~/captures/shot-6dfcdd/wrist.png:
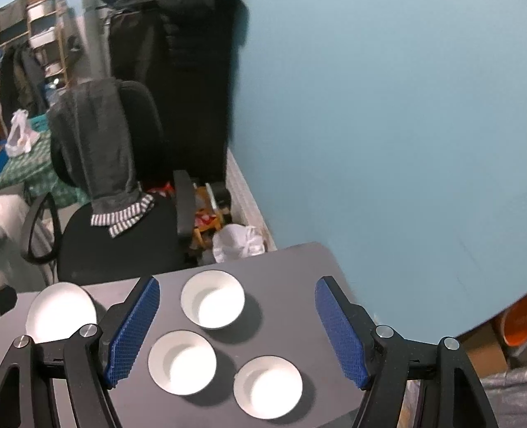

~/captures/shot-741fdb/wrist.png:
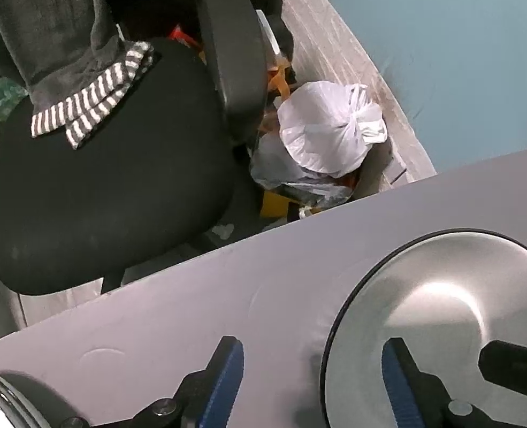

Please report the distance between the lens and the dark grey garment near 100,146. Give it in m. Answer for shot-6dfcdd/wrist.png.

0.708

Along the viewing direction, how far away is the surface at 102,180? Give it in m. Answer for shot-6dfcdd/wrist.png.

0.776

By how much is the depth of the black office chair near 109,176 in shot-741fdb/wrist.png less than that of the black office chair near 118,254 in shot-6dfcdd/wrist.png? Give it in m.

0.268

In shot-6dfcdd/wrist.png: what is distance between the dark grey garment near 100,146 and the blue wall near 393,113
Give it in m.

0.838

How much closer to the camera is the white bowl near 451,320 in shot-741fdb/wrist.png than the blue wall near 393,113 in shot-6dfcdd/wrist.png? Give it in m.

0.183

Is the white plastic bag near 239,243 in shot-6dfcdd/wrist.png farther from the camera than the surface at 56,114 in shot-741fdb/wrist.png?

yep

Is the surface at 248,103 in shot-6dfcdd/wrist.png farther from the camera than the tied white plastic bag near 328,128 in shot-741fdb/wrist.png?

yep

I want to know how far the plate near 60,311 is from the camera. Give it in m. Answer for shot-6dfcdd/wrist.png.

0.358

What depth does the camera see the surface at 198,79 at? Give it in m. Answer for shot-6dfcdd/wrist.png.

0.892

